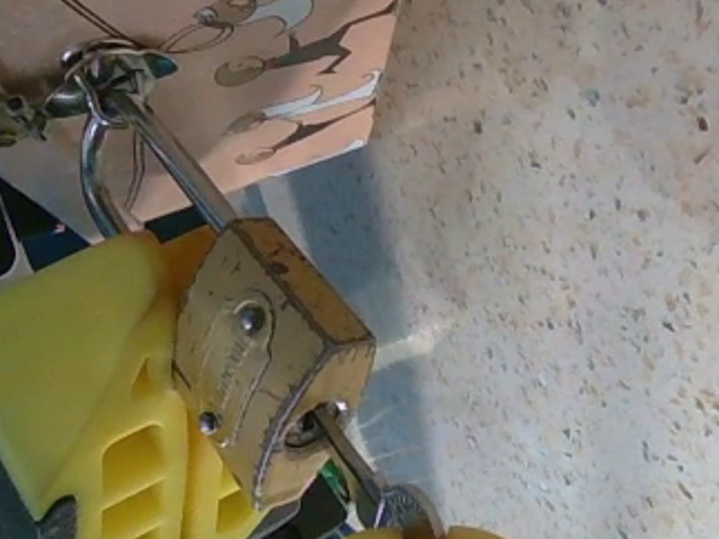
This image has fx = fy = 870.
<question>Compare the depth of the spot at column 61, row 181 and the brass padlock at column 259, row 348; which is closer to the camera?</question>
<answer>brass padlock at column 259, row 348</answer>
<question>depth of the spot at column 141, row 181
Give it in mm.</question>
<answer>196</answer>
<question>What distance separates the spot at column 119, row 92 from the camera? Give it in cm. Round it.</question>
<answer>14</answer>
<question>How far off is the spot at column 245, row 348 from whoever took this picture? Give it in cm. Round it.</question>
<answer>11</answer>
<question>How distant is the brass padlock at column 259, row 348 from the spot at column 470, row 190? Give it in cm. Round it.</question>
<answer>11</answer>
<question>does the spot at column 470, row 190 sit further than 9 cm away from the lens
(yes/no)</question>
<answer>Yes</answer>
